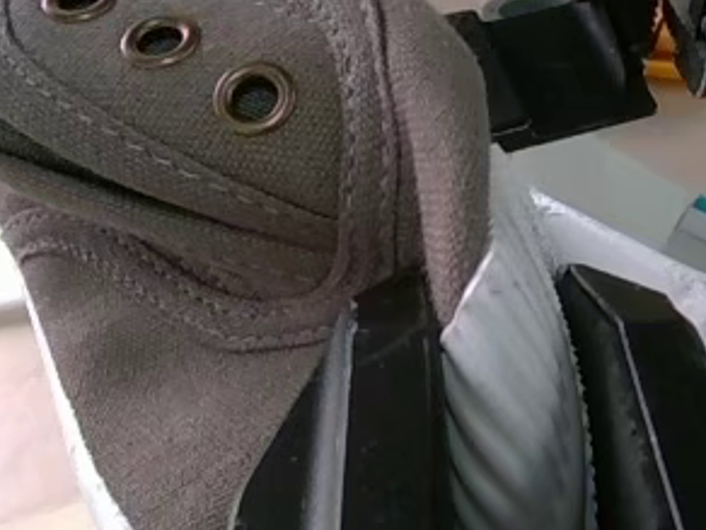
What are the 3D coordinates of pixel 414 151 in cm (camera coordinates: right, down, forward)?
(0.6, -1.1, 8.9)

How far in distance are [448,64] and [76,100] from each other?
0.037 m

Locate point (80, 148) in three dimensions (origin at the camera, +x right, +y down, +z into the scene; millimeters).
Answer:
(-27, -12, 97)

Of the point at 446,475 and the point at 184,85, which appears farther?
the point at 184,85

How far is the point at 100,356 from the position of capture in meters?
0.106

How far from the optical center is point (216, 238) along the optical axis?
99mm

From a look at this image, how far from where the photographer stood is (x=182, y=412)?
0.102 metres

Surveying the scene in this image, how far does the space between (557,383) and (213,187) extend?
4.0 centimetres

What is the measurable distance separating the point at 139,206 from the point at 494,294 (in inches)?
1.64

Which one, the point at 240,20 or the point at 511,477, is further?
the point at 240,20

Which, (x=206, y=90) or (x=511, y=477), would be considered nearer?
(x=511, y=477)

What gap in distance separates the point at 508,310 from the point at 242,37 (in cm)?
4.2

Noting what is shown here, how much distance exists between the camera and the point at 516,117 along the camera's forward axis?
0.489 ft

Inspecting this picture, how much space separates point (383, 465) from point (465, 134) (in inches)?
1.44

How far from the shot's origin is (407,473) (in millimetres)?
62

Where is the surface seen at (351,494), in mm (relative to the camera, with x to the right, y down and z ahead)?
(0, 15, 61)

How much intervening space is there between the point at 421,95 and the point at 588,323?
2.7 centimetres

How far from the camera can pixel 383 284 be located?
0.086 m

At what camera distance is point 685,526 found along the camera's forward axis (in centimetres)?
6.0

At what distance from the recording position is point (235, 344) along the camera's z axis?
101 mm

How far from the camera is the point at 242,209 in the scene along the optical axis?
95 mm
